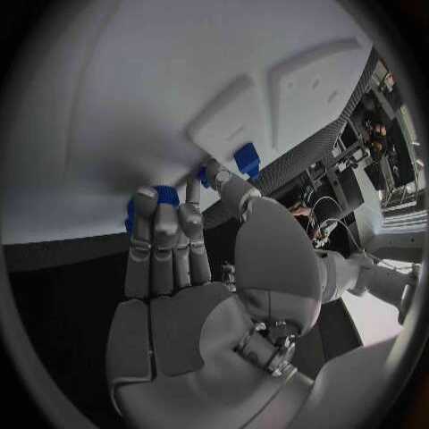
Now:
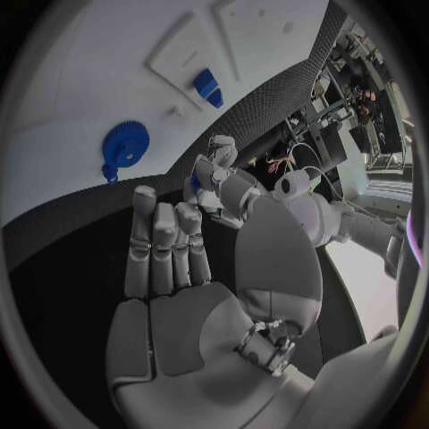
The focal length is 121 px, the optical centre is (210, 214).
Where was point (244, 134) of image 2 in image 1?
[267, 187]
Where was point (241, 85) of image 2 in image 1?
[276, 151]
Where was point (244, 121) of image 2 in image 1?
[270, 177]
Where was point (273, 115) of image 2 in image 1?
[296, 169]
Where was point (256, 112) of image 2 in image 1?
[283, 169]
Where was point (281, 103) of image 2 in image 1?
[305, 158]
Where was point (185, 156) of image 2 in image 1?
[209, 210]
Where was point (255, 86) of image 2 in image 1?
[288, 150]
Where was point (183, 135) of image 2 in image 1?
[212, 195]
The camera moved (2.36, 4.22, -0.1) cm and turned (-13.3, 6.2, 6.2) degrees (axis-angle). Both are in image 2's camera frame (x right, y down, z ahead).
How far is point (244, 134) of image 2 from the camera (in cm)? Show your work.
In image 1: (267, 187)
Lens distortion: too large to triangulate
Depth ~ 39.3 cm
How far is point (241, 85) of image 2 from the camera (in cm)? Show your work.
In image 1: (276, 151)
Lens distortion: too large to triangulate
Depth ~ 14.7 cm
